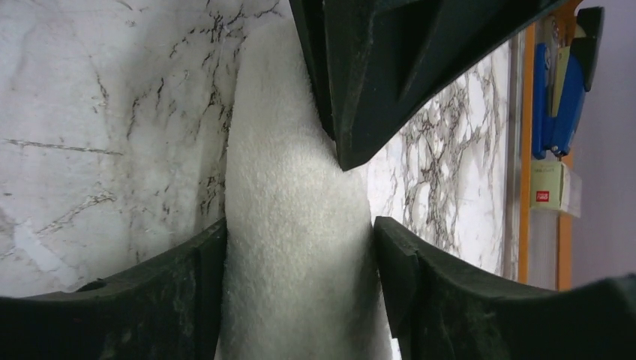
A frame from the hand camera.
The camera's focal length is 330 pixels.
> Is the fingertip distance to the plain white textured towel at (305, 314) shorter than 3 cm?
no
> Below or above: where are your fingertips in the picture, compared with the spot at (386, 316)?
above
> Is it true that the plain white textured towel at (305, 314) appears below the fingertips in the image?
yes
